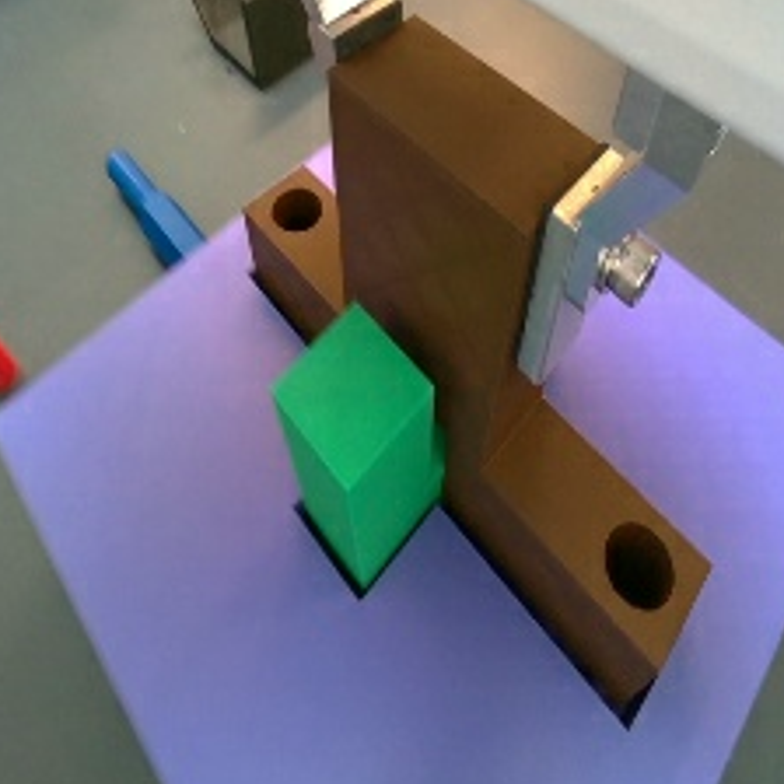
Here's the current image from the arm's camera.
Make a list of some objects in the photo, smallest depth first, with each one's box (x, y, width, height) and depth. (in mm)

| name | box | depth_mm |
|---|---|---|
| green block | [273, 304, 171, 284] | 133 |
| blue plastic peg | [105, 150, 98, 116] | 283 |

